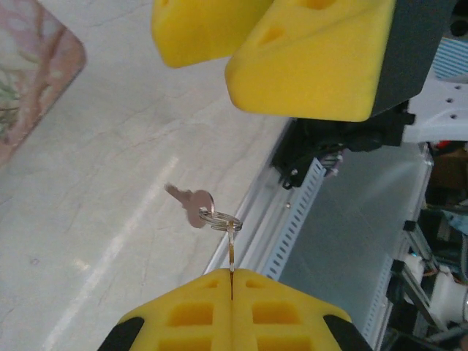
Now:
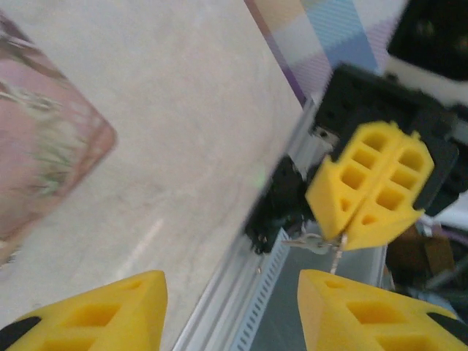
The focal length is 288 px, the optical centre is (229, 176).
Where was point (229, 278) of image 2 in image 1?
[255, 216]
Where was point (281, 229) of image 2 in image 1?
[314, 159]
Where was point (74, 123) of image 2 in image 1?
[10, 32]
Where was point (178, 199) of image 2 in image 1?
[189, 130]
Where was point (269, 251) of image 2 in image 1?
[299, 185]
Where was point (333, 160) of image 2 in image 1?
moved
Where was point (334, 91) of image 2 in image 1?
moved
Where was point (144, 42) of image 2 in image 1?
out of view
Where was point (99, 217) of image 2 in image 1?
[93, 158]
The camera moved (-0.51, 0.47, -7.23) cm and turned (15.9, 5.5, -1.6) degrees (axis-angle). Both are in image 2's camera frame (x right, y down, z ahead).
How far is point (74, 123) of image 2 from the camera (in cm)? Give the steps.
Same point in image 1: (10, 32)
Lens distortion: small
Corrected for the turn = (10, 32) rotated by (-15.9, -5.5, 1.6) degrees = (-9, 109)
Disparity in x = -9 − 74 = -83 px
Pixels from centre = -9 − 229 = -238 px
Depth = (focal length × move right − pixels from centre × move ahead) ÷ disparity = (288 × (-0.51) − (-238) × (-7.23)) ÷ (-83) = (-146.88 − 1720.74) ÷ (-83) = -1867.62 ÷ (-83) = 22.5 cm
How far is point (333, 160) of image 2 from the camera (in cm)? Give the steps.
Same point in image 1: it moved, so can't triangulate
Depth by eye ≈ 14.4 cm
